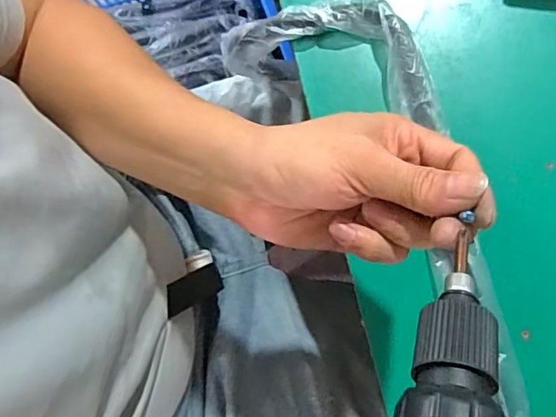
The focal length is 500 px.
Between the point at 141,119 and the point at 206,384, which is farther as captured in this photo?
the point at 206,384

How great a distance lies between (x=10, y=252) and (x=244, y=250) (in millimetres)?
272

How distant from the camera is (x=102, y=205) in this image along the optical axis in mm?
338

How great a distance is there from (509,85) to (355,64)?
0.457 feet

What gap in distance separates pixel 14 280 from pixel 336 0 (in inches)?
12.32

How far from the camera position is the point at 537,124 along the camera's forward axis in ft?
1.344

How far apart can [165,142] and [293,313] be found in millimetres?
296

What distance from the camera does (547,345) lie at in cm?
39.1

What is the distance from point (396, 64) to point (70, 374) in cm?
31.6

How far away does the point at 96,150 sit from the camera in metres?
0.349

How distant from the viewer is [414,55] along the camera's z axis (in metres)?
0.403

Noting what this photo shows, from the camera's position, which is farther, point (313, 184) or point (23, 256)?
point (23, 256)

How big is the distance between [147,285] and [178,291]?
0.041 meters

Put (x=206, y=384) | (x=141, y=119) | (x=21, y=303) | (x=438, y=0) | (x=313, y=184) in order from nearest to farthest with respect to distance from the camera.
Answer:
(x=313, y=184) < (x=21, y=303) < (x=141, y=119) < (x=438, y=0) < (x=206, y=384)

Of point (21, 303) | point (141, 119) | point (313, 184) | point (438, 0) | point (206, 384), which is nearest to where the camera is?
point (313, 184)

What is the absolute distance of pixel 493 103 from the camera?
41.7cm

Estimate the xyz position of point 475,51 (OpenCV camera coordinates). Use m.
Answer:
(0.178, -0.141, 0.422)

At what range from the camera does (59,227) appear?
0.990ft

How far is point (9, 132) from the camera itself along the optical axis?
0.932 feet

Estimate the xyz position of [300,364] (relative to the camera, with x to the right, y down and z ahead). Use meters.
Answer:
(0.026, 0.152, 0.520)

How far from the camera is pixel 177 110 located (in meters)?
0.311

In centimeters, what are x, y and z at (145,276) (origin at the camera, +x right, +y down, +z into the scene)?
(-9.3, 4.8, 39.5)

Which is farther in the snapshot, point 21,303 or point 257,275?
point 257,275
